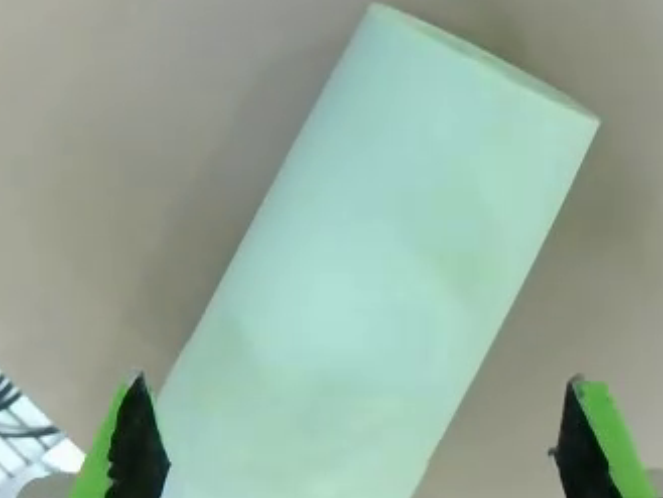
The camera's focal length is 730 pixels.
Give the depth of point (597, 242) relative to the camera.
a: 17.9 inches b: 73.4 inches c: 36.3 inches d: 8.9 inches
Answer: d
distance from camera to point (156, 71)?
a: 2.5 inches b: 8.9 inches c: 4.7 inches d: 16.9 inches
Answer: b
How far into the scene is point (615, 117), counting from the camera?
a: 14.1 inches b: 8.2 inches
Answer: b
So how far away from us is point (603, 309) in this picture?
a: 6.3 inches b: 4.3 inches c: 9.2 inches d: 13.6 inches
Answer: c
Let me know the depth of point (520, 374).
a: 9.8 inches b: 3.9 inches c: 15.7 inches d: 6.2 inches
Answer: a
